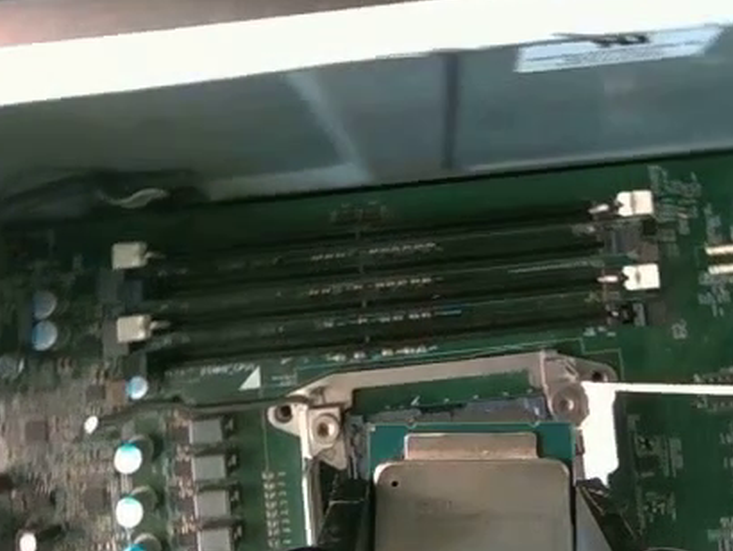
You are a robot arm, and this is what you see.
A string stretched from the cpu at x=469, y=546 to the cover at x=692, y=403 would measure 9.6 cm.
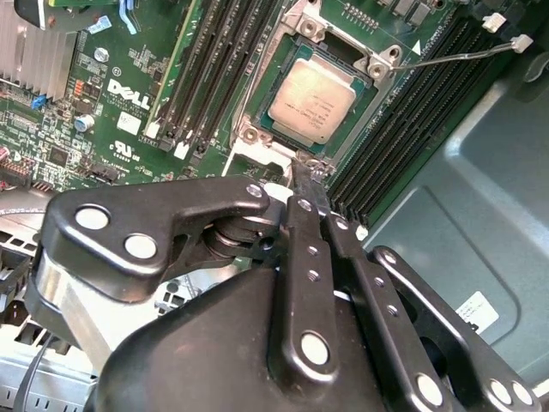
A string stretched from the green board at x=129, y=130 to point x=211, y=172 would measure 5.9 cm.
